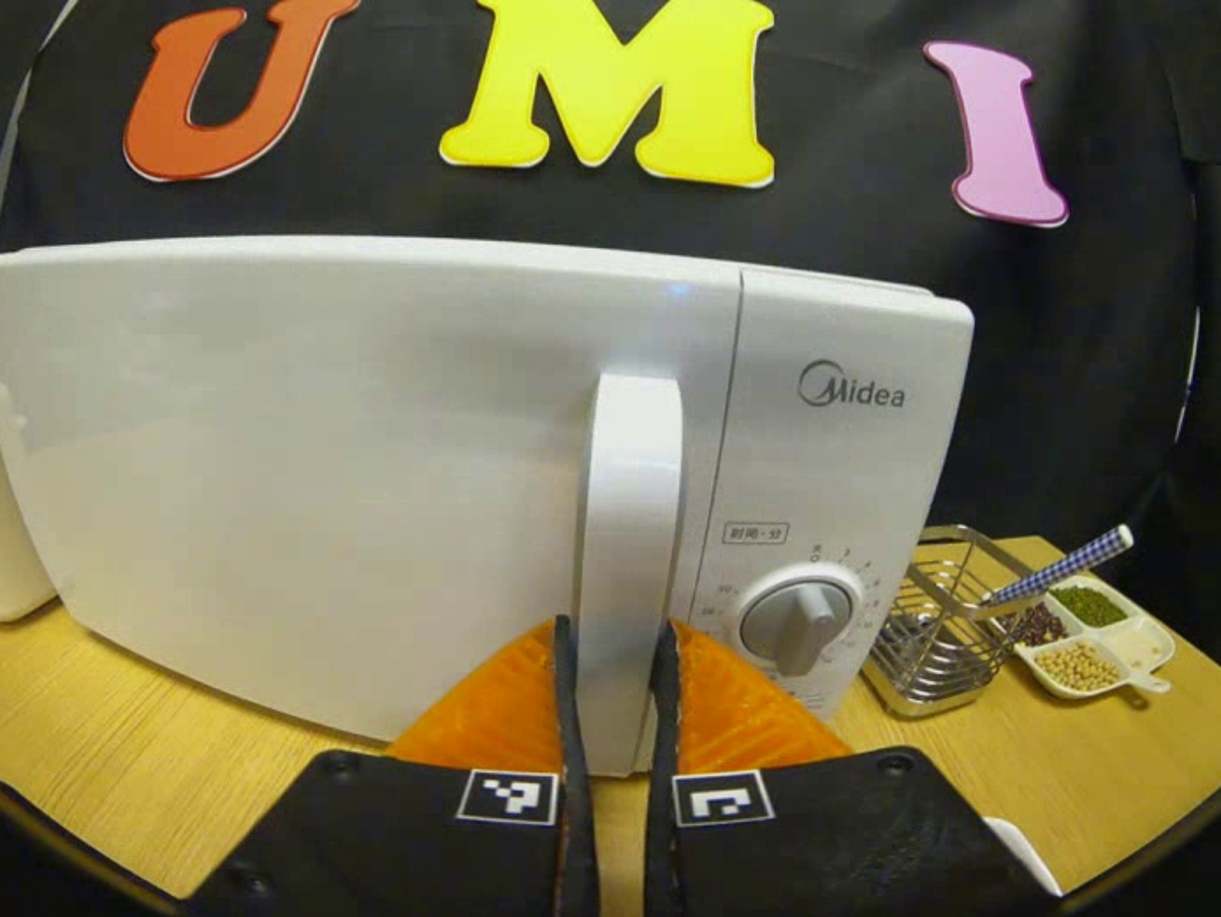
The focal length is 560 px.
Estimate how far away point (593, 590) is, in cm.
12.8
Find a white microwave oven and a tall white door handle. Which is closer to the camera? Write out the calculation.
White microwave oven: at (358, 465), depth ≈ 15.6 cm
Tall white door handle: at (630, 535), depth ≈ 12.5 cm
Depths: 12.5 < 15.6
Closer to the camera: tall white door handle
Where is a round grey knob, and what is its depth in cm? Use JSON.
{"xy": [801, 618], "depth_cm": 15.9}
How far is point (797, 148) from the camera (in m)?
0.584
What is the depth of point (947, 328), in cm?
14.9
